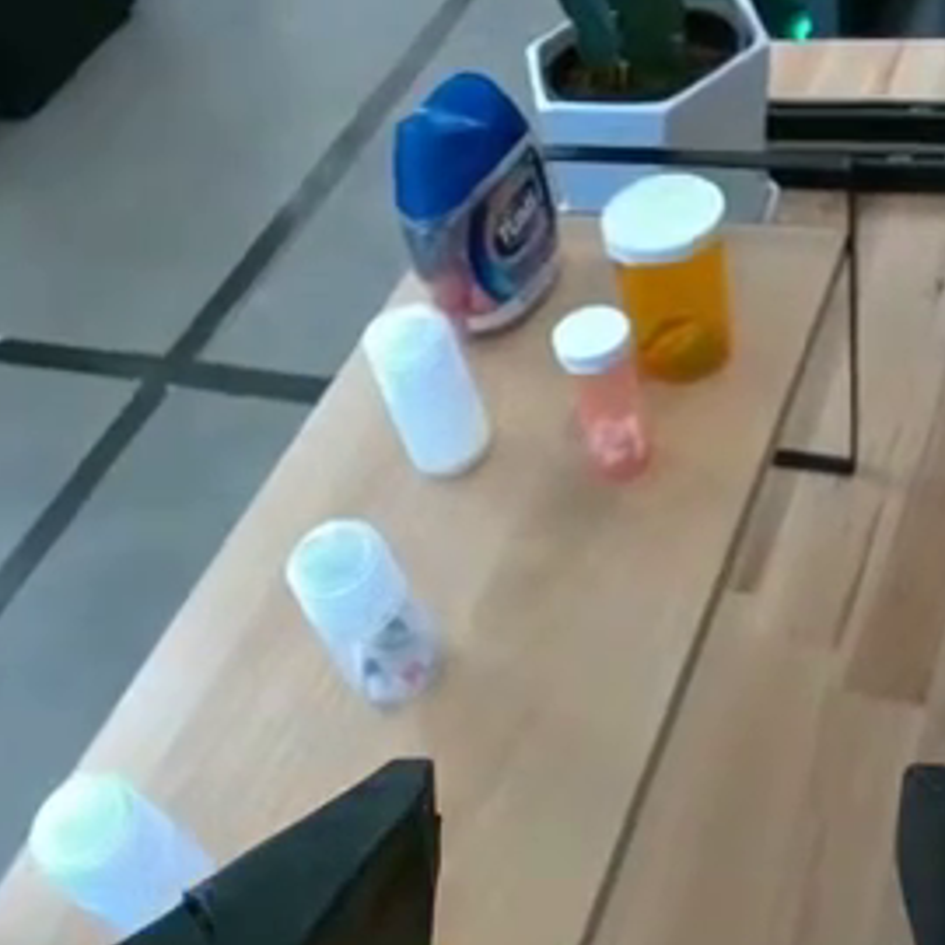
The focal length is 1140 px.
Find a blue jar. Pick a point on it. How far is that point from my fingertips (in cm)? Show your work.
Where the fingertips would meet: pixel (692, 820), depth ~ 11.0 cm
Blue jar: pixel (470, 197), depth ~ 43.9 cm
Forward = object depth - fingertip depth = 43.9 - 11.0 = 32.9 cm
Right of the fingertips ~ -5.6 cm
Down from the fingertips ~ -18.4 cm
Distance = sqrt(forward**2 + right**2 + down**2) = sqrt(32.9**2 + (-5.6)**2 + (-18.4)**2) = 38.1 cm
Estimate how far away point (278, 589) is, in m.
0.43
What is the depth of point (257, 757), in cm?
38.3
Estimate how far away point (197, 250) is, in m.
2.39
